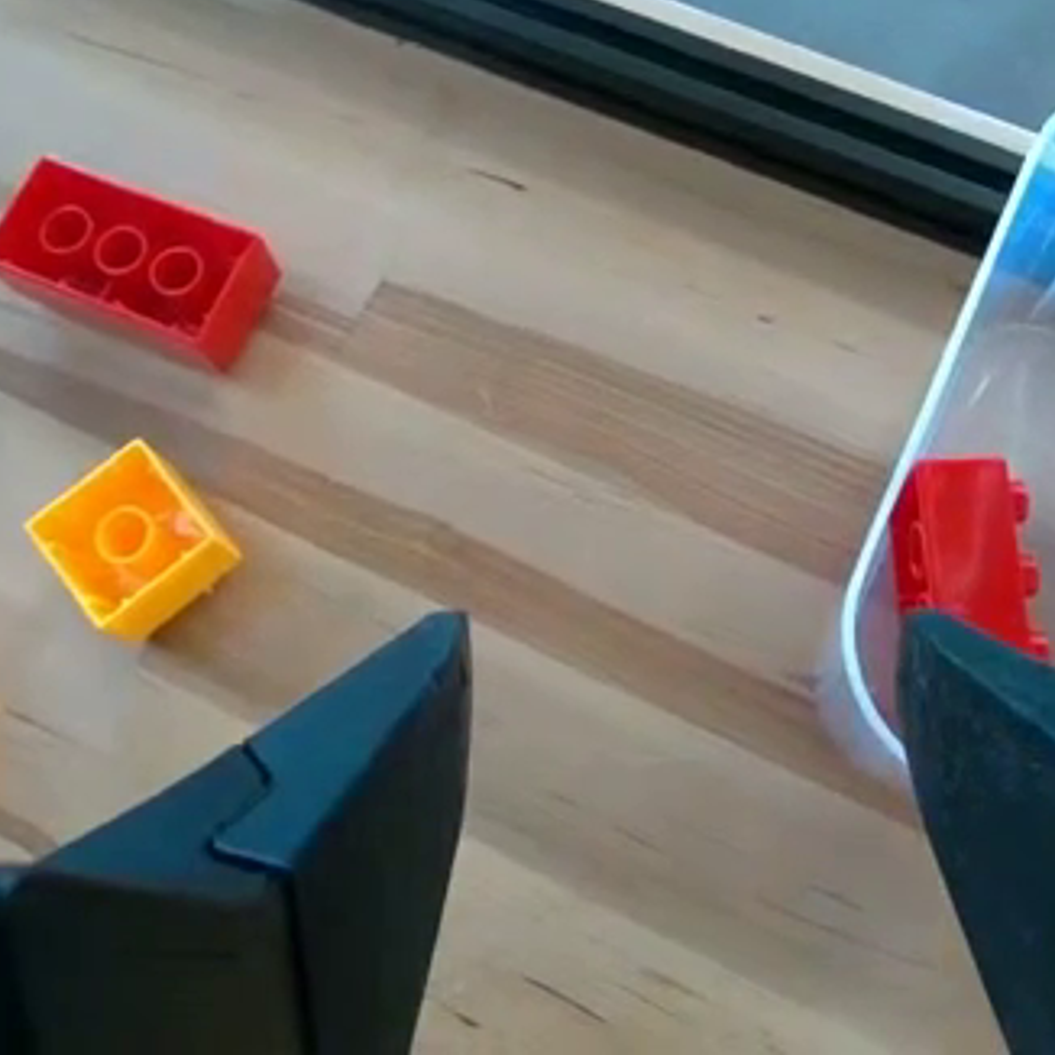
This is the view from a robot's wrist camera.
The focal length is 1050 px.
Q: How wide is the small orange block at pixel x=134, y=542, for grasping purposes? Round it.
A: 0.03 meters
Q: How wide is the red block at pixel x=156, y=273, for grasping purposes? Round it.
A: 0.03 meters
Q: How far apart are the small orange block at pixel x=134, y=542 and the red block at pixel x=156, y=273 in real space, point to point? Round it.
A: 0.07 meters
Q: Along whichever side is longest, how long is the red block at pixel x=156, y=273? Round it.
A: 0.07 meters
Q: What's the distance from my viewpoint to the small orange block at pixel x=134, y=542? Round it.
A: 0.24 meters
